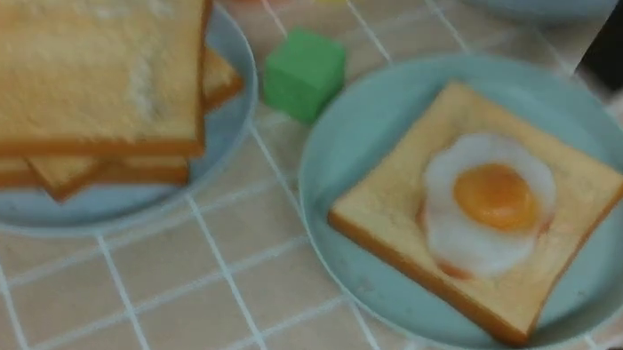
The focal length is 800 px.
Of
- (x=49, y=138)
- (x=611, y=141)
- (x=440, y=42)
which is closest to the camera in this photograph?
(x=49, y=138)

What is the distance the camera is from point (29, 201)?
0.418m

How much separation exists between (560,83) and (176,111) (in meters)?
0.217

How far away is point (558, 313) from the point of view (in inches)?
15.44

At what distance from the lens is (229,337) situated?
383 millimetres

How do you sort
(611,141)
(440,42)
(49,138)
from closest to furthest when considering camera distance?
(49,138) → (611,141) → (440,42)

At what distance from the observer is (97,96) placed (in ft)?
1.301

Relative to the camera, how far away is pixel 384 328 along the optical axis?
38.7 centimetres

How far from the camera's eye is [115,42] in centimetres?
41.5

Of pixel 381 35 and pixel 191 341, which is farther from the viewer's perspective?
pixel 381 35

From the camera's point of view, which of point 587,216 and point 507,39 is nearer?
point 587,216

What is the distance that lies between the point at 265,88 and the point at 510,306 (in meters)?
0.182

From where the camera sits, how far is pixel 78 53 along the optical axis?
0.411 meters

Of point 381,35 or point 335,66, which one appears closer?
point 335,66

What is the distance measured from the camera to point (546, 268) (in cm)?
38.6

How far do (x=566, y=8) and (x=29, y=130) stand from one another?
12.98 inches

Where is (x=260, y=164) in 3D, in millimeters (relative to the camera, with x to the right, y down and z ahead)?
(-28, -6, 441)

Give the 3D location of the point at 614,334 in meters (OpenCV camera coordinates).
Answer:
(0.149, 0.079, 0.388)

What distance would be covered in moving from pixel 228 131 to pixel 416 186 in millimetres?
108

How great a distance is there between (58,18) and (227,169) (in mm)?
114

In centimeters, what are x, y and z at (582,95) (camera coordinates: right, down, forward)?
(15.3, -4.5, 44.9)

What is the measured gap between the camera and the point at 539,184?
0.414 meters

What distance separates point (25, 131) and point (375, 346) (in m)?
0.193
